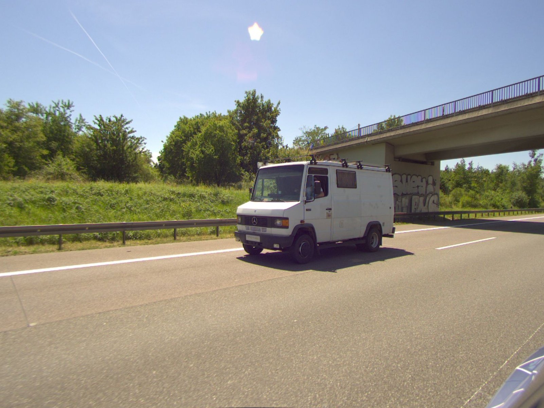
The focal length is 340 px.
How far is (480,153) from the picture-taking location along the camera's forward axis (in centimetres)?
3096

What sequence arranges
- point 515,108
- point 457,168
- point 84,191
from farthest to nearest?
point 457,168 > point 515,108 > point 84,191

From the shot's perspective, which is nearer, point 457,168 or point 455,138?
point 455,138

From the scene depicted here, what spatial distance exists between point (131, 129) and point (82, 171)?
556cm

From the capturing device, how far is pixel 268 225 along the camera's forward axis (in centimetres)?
880

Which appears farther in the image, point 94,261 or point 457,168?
point 457,168

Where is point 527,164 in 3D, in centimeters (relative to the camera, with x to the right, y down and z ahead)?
(4661, -701, 6395)

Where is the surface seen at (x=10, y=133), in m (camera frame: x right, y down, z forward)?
(-17.55, -4.53, 21.82)

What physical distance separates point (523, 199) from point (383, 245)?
62129 millimetres

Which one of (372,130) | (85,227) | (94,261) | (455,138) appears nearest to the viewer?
(94,261)

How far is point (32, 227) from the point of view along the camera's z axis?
973 cm

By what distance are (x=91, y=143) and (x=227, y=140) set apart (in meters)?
12.5

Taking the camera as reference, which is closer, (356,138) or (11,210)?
(11,210)

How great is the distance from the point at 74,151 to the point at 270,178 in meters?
26.5

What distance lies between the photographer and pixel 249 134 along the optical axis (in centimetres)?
3761

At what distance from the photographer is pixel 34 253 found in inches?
358

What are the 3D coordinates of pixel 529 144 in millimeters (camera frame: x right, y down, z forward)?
(19555, -4351, 26550)

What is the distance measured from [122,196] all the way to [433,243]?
1343 cm

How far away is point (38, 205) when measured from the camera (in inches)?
520

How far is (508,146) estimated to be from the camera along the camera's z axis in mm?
27996

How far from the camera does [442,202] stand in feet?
133

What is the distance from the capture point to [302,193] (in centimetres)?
877

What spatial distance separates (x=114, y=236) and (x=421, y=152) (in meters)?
30.0
